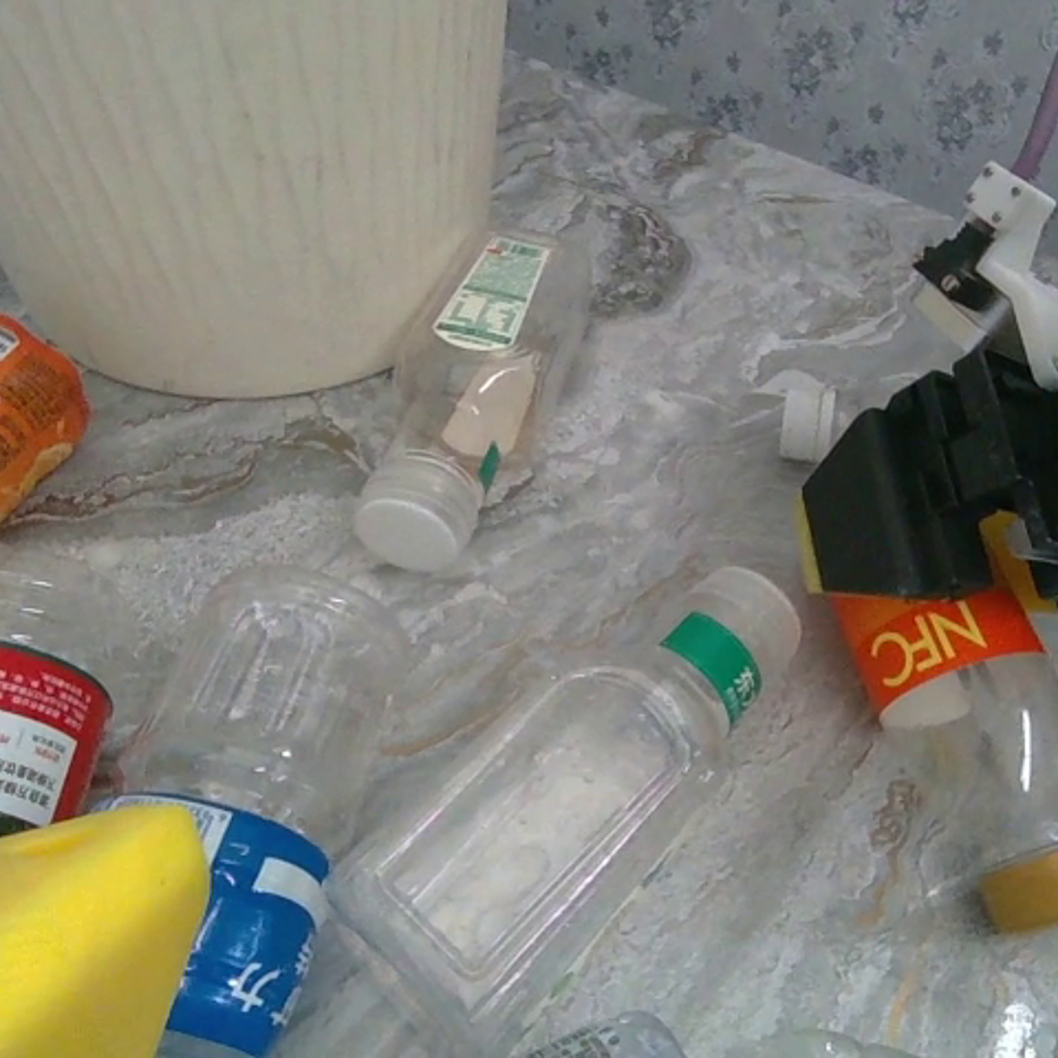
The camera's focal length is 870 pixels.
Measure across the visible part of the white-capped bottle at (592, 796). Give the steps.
Physical span ≈ 5.6 cm
Edges: (496, 719), (664, 854)
Span in pixels = √((664 - 496)² + (854 - 719)²) = 216 px
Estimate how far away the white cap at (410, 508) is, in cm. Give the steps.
Physical span ≈ 4.0 cm
Edges: (363, 489), (472, 533)
Span in pixels = √((472 - 363)² + (533 - 489)²) = 118 px
Distance from the camera = focal length · physical span / span in pixels = 870 · 4.0 / 118 = 29.5 cm
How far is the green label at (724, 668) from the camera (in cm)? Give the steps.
Physical span ≈ 3.2 cm
Edges: (684, 622), (752, 700)
Span in pixels = √((752 - 684)² + (700 - 622)²) = 103 px
Distance from the camera = focal length · physical span / span in pixels = 870 · 3.2 / 103 = 27.0 cm
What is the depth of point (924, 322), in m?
0.477
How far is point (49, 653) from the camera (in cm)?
23.0
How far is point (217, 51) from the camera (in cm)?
26.1
